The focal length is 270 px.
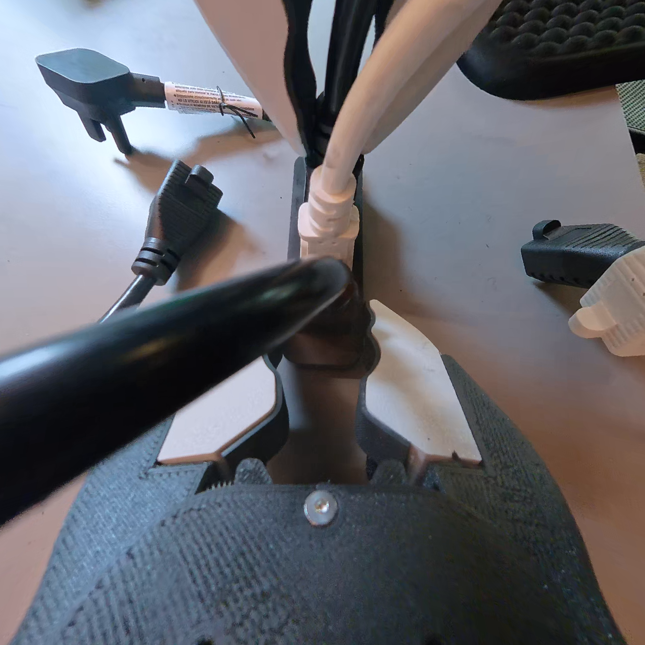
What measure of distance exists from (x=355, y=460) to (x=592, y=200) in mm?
219

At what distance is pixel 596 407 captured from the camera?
141 mm

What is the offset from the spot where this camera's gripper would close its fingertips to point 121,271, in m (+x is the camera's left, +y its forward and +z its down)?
(0.116, 0.013, -0.021)

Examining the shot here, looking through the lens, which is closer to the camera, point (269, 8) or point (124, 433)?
point (124, 433)

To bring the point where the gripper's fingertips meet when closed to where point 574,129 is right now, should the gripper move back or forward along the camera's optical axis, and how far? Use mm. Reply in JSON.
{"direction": "forward", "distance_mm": 46}

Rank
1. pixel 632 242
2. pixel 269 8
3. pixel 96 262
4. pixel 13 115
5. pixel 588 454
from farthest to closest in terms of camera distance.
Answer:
pixel 13 115 → pixel 96 262 → pixel 588 454 → pixel 632 242 → pixel 269 8

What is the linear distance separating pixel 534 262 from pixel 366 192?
105 millimetres

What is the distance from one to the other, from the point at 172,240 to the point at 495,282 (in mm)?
181

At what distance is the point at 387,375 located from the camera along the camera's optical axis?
84mm

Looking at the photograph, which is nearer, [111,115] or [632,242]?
[632,242]

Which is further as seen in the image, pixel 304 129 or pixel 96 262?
pixel 96 262

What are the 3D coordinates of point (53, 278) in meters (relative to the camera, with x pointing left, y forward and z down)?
(0.153, 0.155, -0.025)

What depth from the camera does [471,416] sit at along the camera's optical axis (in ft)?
0.235

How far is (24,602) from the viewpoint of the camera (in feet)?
0.377

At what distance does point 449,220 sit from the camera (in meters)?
0.170

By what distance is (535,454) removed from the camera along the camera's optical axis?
6.3cm

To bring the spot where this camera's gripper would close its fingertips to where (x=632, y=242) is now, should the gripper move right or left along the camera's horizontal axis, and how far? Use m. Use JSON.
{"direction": "right", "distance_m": 0.129}

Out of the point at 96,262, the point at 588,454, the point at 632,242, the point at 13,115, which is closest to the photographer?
the point at 632,242

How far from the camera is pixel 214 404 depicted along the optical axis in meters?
0.074

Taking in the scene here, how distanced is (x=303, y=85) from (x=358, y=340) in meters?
0.090

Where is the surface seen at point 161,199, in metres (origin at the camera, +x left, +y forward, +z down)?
(0.081, 0.136, -0.062)

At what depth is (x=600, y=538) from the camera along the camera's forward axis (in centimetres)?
12.5

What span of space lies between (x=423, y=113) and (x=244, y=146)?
12.9 cm

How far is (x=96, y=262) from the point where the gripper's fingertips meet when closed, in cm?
13.5

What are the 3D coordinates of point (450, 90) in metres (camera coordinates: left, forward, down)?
(-0.094, 0.199, -0.170)

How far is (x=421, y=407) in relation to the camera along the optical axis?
74mm

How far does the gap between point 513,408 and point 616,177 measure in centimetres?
17.5
